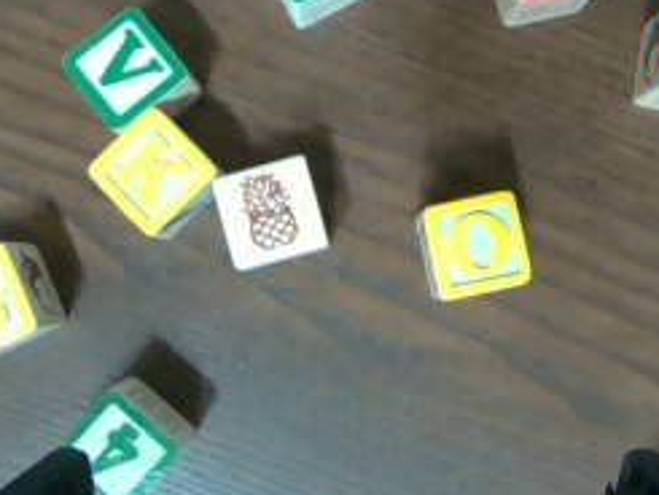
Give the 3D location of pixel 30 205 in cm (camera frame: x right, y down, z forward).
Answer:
(-10.4, -1.5, 30.6)

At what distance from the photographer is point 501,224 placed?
0.273 metres

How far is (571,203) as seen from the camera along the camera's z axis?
11.94 inches

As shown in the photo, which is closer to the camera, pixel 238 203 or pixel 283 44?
pixel 238 203

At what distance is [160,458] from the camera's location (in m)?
0.273

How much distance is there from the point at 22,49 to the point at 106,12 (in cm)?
3.2

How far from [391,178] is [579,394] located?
3.86 inches

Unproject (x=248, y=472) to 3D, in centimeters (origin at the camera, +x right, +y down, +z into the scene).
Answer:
(-2.7, 7.6, 30.2)

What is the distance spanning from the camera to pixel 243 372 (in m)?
0.303

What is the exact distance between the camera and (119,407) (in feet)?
0.898

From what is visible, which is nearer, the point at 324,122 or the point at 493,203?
the point at 493,203

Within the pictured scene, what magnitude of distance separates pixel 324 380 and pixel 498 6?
0.471 ft

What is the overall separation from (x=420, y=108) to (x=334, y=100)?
0.030 meters

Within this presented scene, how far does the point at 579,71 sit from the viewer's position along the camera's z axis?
0.999 feet

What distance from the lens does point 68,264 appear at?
30.5 centimetres

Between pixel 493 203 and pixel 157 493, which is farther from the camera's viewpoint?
pixel 157 493

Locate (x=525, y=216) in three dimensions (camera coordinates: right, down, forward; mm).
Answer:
(68, -11, 303)

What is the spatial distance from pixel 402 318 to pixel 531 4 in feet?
0.374

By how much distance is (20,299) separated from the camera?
274mm

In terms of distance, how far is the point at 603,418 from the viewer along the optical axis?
0.988ft

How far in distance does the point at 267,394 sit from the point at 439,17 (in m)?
0.145
